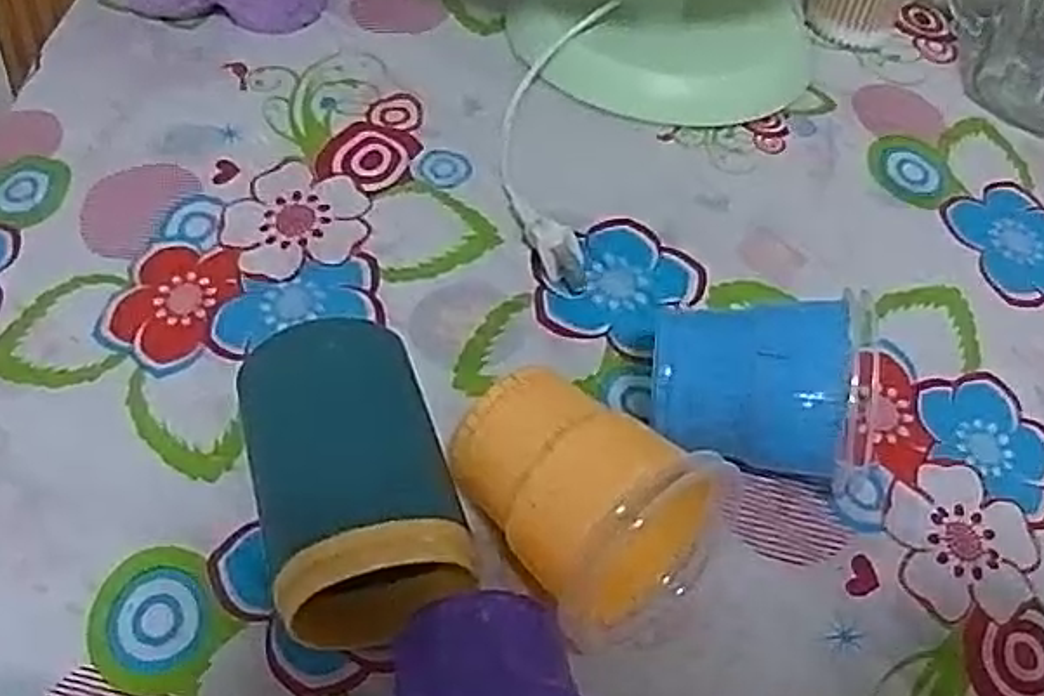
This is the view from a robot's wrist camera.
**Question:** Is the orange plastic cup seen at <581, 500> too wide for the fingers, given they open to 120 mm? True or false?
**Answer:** False.

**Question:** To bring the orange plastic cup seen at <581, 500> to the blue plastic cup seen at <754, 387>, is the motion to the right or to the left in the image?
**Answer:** Right.

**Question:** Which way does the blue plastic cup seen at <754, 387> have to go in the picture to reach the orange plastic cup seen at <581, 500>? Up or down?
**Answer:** Down.

